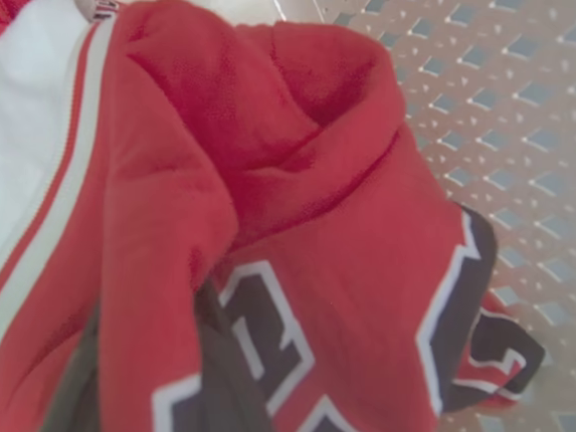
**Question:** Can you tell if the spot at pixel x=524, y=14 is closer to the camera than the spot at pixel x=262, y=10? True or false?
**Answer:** True.

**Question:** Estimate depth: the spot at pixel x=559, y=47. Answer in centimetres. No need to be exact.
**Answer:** About 14 centimeters.

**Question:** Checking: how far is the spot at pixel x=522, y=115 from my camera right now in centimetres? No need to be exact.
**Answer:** About 16 centimeters.

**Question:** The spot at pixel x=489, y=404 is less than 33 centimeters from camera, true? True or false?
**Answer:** True.

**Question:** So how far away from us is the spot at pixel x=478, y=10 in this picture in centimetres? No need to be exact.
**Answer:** About 15 centimeters.

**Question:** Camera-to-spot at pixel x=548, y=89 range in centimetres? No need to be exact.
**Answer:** About 15 centimeters.

